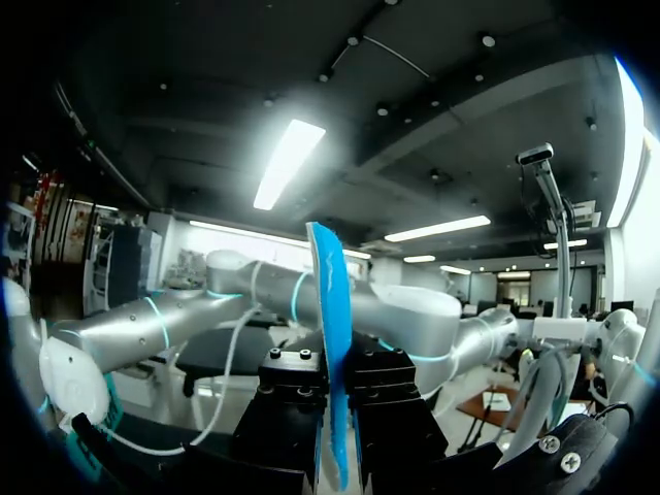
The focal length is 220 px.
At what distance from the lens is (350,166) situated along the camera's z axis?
318.7 cm

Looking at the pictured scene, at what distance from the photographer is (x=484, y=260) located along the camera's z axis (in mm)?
6619

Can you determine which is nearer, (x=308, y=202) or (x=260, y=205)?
(x=260, y=205)

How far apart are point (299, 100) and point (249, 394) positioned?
11.190ft

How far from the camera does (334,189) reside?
3.882m

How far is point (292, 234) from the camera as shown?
6.492 m

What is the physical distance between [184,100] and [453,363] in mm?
3361

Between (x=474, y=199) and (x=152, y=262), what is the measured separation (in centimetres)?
788.9

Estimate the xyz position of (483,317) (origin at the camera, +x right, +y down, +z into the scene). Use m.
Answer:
(0.347, 0.149, 0.431)

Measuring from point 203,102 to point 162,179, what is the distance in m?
3.318

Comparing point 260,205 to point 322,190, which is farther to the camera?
point 322,190

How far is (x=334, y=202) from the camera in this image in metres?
5.031

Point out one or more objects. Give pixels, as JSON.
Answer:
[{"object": "insole", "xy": [332, 341]}]

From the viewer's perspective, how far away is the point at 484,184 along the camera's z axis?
132.05 inches

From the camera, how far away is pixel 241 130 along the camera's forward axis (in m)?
2.295

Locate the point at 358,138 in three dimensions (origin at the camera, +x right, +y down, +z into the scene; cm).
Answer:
(26.5, -168.0, 280.2)

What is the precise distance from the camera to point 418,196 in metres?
3.850

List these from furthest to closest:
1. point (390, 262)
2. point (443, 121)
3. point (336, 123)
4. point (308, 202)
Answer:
point (390, 262)
point (308, 202)
point (336, 123)
point (443, 121)
